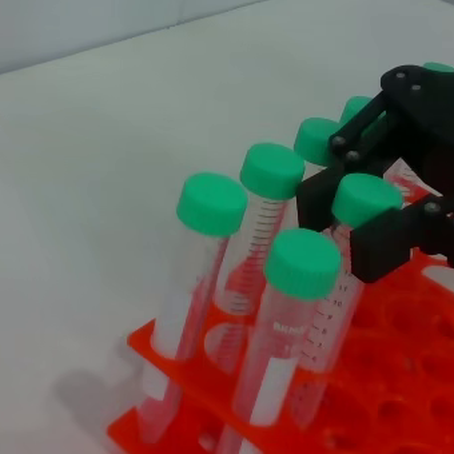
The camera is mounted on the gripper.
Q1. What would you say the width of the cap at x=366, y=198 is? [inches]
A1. roughly 0.8 in

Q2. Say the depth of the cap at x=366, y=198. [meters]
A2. roughly 0.255 m

